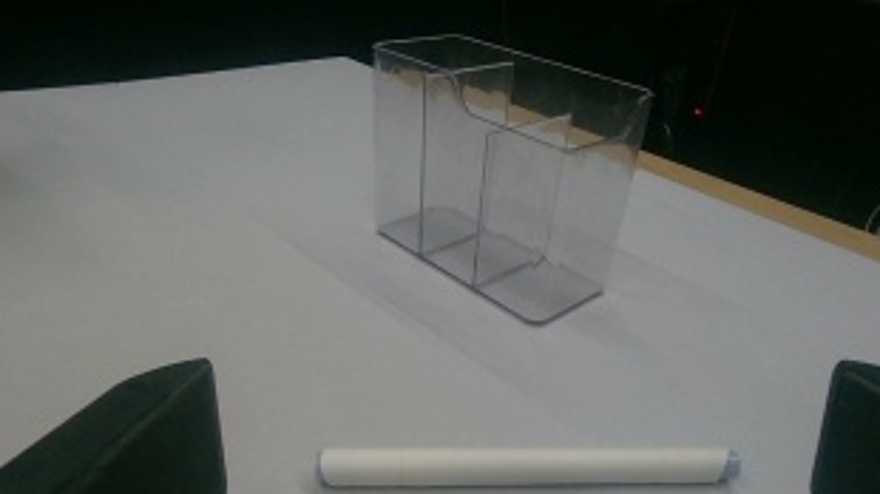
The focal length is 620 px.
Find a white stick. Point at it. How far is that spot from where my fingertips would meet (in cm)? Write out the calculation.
Where the fingertips would meet: pixel (499, 376), depth ≈ 11.2 cm
White stick: pixel (665, 464), depth ≈ 21.2 cm
Ahead = object depth - fingertip depth = 21.2 - 11.2 = 10.0 cm
Right of the fingertips ≈ 6.5 cm
Down from the fingertips ≈ 3.6 cm
Straight-line distance = sqrt(ahead^2 + right^2 + down^2) = sqrt(10.0^2 + 6.5^2 + 3.6^2) = 12.5 cm
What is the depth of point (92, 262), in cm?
31.0
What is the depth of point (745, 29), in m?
1.974
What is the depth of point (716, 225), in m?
0.411
